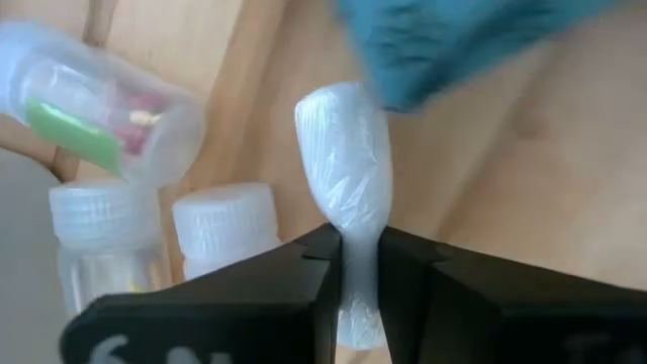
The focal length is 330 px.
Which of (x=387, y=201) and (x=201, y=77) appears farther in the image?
(x=201, y=77)

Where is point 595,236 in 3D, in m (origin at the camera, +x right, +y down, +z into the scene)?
(0.091, 0.017, 0.109)

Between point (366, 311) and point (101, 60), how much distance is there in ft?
0.369

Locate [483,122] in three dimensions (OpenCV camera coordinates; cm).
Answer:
(5.1, -2.0, 10.6)

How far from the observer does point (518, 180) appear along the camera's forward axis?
0.109 m

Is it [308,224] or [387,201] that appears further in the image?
[308,224]

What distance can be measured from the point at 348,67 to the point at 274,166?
1.71 inches

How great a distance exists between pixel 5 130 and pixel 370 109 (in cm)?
15.4

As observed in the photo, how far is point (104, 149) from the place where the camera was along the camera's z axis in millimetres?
99

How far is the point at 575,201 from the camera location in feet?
0.352

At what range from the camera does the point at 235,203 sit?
108 mm

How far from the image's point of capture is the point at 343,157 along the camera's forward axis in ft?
0.305

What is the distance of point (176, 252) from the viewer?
135 mm

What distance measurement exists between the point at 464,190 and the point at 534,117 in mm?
31

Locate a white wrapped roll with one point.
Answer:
(342, 173)

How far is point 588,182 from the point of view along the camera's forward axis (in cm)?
10.5

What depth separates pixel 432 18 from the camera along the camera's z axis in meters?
0.084
